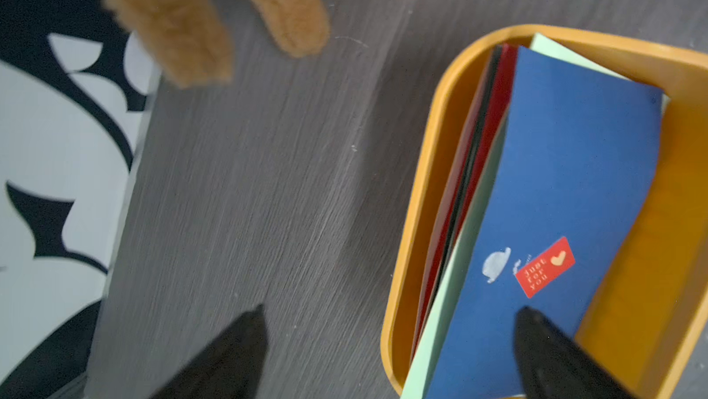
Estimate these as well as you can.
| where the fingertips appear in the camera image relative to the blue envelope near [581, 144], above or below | below |
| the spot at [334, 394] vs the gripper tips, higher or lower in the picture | lower |
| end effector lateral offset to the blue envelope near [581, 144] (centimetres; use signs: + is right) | +10.7 |
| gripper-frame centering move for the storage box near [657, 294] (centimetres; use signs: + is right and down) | (+16.6, +5.9) |
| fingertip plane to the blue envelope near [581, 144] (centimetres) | 8.4 |
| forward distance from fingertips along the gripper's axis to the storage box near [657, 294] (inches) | 2.5 |
